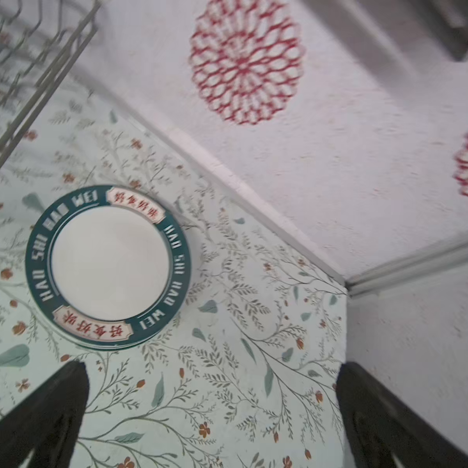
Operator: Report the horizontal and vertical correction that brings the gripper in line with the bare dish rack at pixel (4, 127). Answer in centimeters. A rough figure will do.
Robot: Left by 27 centimeters and up by 4 centimeters.
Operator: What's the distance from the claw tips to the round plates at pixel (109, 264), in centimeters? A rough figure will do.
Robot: About 27 centimeters.
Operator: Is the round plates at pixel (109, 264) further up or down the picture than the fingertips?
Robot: Up.
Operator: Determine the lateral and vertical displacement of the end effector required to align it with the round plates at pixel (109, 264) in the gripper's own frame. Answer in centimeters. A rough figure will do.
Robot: Left by 13 centimeters and down by 10 centimeters.
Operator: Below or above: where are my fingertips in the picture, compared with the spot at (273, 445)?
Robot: Above.
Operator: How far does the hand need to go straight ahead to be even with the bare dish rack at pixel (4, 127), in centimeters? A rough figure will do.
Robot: About 30 centimeters.
